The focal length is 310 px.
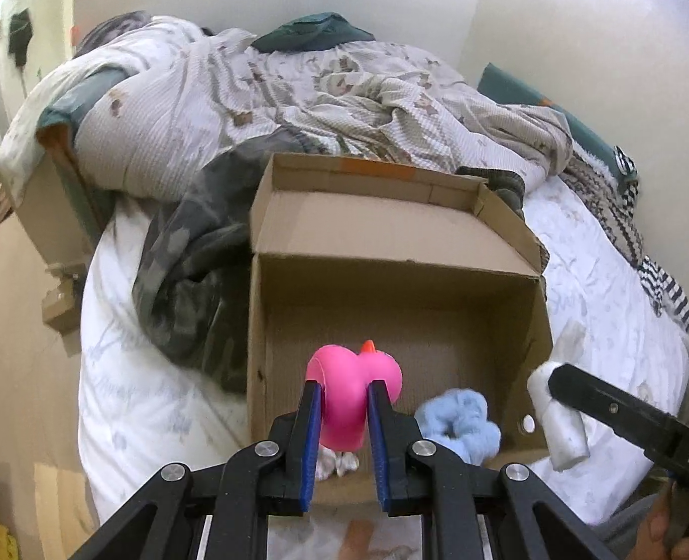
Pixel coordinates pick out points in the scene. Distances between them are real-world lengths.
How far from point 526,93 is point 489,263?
1.282 metres

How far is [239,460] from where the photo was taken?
0.068m

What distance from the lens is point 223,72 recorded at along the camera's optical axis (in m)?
0.535

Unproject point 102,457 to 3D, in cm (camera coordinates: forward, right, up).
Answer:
(20.1, -24.8, -17.3)

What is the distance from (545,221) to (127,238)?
847 mm

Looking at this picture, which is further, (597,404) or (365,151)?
(365,151)

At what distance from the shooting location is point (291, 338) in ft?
1.015

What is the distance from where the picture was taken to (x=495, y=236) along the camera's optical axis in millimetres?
347

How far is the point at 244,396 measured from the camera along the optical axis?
283mm

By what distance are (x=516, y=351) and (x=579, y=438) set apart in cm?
22.1

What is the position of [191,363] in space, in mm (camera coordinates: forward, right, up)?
(283, -159, -83)

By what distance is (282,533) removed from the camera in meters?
0.204

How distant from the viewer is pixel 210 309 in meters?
0.281

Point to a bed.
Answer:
(613, 318)

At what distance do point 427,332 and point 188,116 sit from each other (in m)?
0.462

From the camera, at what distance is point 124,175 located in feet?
1.113

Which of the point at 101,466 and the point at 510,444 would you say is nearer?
the point at 101,466

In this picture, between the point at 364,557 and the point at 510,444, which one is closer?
the point at 364,557
